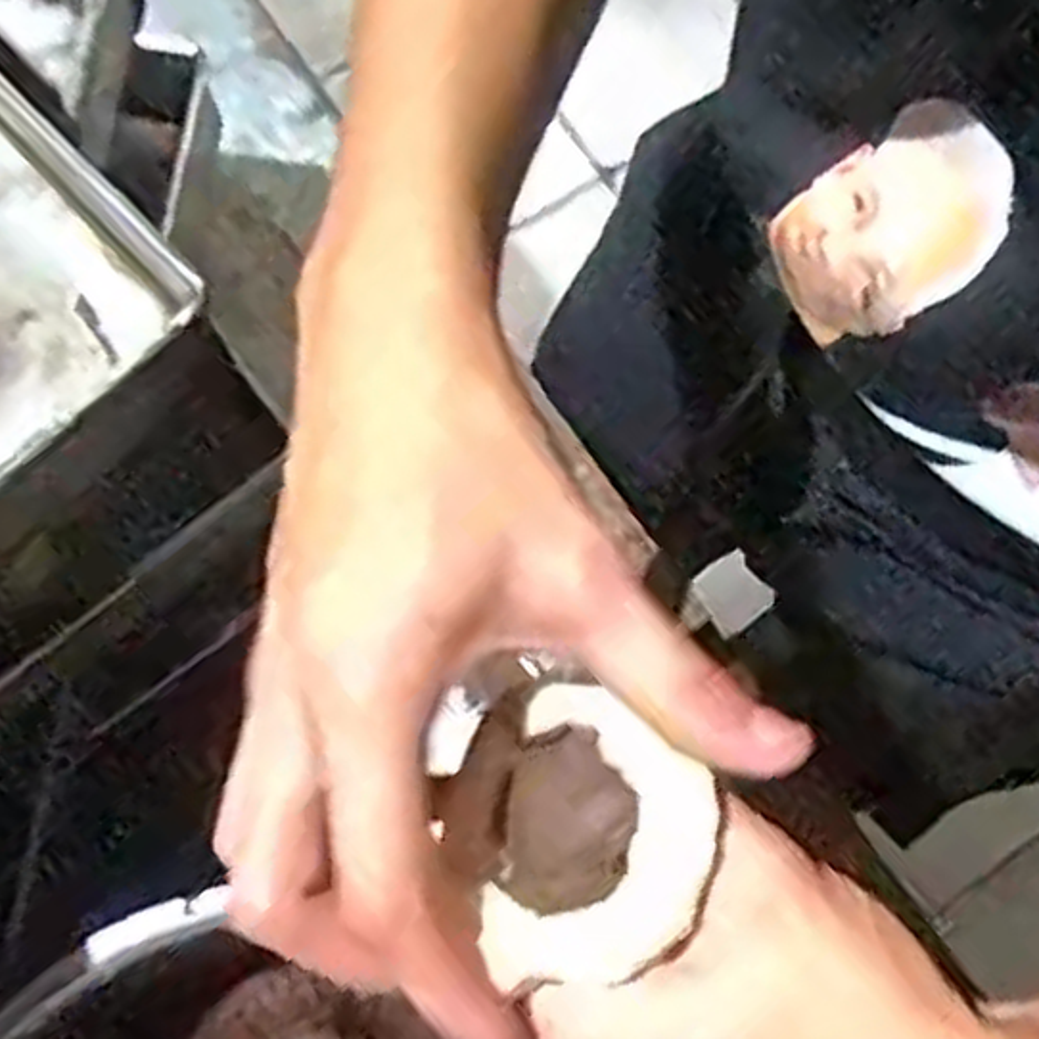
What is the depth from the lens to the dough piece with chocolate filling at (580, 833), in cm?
30.6
